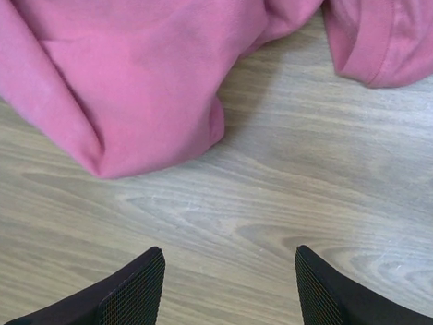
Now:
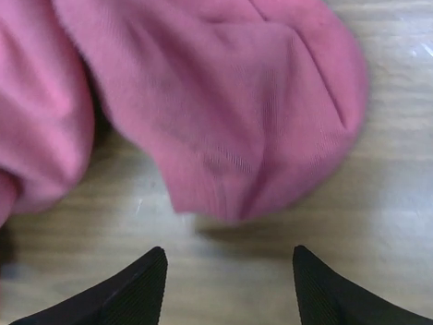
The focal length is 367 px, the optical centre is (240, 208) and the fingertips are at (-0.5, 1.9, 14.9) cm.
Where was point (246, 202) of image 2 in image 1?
[396, 70]
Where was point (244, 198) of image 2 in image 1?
[399, 66]
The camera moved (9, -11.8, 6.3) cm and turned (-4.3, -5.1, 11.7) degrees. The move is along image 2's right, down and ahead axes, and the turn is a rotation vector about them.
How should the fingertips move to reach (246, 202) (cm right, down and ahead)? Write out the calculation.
Same point in image 1: (396, 70)
Lens distortion: small
With the camera's turn undone = (396, 70) rotated by (4.3, 5.1, -11.7) degrees = (405, -4)
Disparity in y = -4 - 202 = -206 px
Pixels from centre = -4 - 208 = -212 px
Depth = (focal length * move down - pixels from centre * move ahead) / disparity = (367 * (-11.8) - (-212) * 6.3) / (-206) = (-4330.6 - (-1335.6)) / (-206) = -2995 / (-206) = 14.5 cm
Right of the camera = (x - centre x) * depth / focal length = (246 - 240) * 14.5 / 367 = 0.2 cm
Down from the camera = (y - centre y) * depth / focal length = (202 - 208) * 14.5 / 367 = -0.2 cm
From the fingertips = (right, down, depth) - fingertips = (0.2, -0.2, 14.5) - (-0.5, 1.9, 14.9) = (0.7, -2.1, -0.4) cm
Between the fingers? maybe
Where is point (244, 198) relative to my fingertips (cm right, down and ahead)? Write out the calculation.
Same point in image 1: (399, 66)
Lens distortion: small
With the camera's turn undone = (399, 66) rotated by (4.3, 5.1, -11.7) degrees = (408, -9)
Disparity in y = -9 - 198 = -207 px
Pixels from centre = -9 - 208 = -217 px
Depth = (focal length * move down - pixels from centre * move ahead) / disparity = (367 * (-11.8) - (-217) * 6.3) / (-207) = (-4330.6 - (-1367.1)) / (-207) = -2963.5 / (-207) = 14.3 cm
Right of the camera = (x - centre x) * depth / focal length = (244 - 240) * 14.3 / 367 = 0.2 cm
Down from the camera = (y - centre y) * depth / focal length = (198 - 208) * 14.3 / 367 = -0.4 cm
From the fingertips = (right, down, depth) - fingertips = (0.2, -0.4, 14.3) - (-0.5, 1.9, 14.9) = (0.7, -2.3, -0.6) cm
Between the fingers? no
